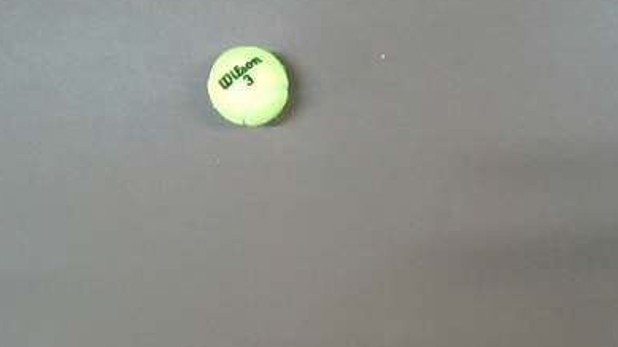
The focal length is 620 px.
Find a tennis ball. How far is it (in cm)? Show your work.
Pixel: (248, 86)
Edges: (207, 86), (291, 86)
Size in the image = 291 - 207 = 84 px
Real size ~ 7.1 cm
Distance = focal length * real size / size in the image = 620 * 7.1 / 84 = 52.4 cm
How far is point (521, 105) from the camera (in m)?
0.578
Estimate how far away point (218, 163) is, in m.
0.583
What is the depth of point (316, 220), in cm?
59.3
